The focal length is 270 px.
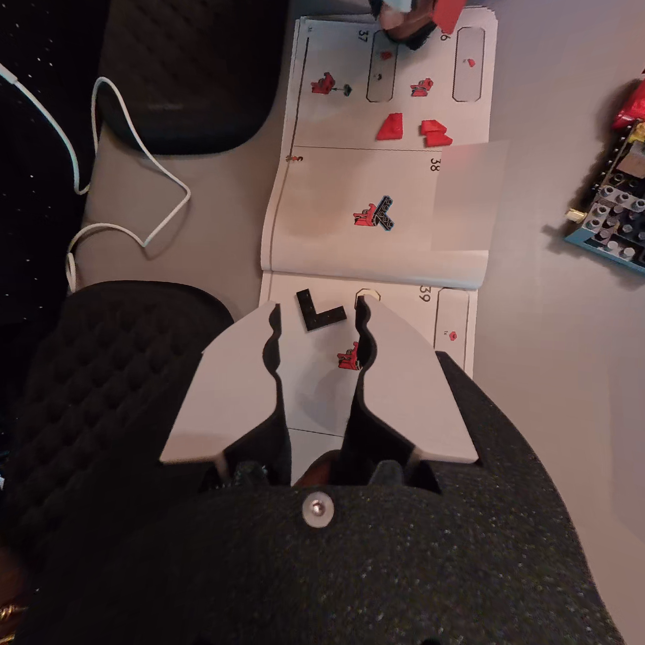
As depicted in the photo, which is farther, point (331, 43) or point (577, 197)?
point (331, 43)

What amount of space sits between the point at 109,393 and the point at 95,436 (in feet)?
0.078

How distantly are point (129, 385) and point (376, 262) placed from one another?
0.157m

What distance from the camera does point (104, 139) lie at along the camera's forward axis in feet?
0.661

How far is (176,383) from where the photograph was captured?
0.081m

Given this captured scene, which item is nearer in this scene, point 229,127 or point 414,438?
point 414,438

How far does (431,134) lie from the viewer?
16.8 centimetres

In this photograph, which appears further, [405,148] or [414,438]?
[405,148]

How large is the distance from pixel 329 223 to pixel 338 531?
0.153 meters

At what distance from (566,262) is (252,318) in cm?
17.4

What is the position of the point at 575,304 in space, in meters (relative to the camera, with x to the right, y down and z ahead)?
(0.139, -0.010, 0.148)

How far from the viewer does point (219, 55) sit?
0.179 m

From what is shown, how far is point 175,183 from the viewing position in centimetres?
19.0

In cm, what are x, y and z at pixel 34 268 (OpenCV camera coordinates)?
(-18.7, -3.5, 17.6)

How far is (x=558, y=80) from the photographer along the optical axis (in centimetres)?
16.6

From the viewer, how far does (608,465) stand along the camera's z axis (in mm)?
136

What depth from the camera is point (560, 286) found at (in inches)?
5.93

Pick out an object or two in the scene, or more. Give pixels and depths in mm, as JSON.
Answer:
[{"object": "car chassis", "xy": [617, 209], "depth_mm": 142}, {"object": "open booklet", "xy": [366, 195], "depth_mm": 167}, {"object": "black L-shaped Lego plate", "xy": [313, 321], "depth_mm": 161}]
